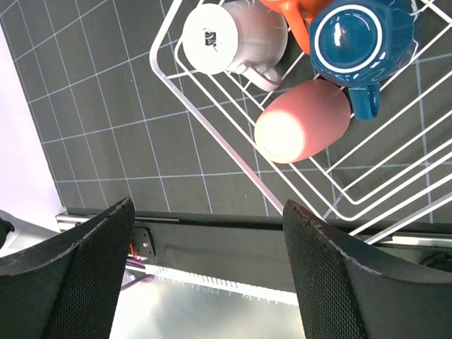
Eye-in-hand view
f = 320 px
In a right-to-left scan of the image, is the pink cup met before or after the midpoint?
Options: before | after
before
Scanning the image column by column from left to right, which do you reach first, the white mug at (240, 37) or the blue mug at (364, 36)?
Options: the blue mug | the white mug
the white mug
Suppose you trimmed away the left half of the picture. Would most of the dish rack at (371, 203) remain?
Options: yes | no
yes
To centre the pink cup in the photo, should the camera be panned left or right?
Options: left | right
right
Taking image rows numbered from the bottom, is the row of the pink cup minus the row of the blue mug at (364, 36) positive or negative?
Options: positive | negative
negative
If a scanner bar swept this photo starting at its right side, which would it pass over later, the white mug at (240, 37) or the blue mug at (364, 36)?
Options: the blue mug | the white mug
the white mug
